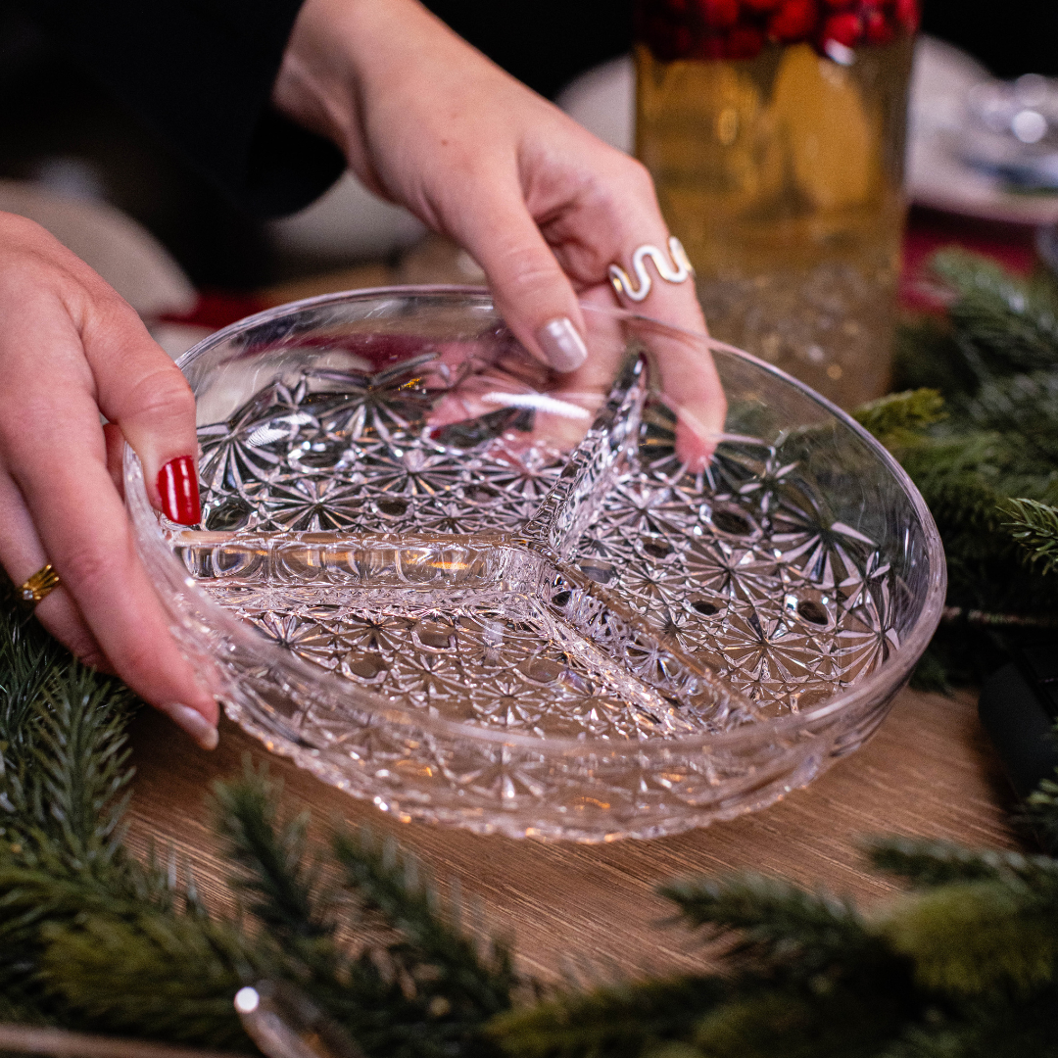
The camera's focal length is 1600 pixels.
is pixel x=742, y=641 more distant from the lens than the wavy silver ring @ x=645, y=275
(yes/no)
no

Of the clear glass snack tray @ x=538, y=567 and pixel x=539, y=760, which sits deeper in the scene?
clear glass snack tray @ x=538, y=567

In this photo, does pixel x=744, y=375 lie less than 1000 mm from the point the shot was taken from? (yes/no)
yes

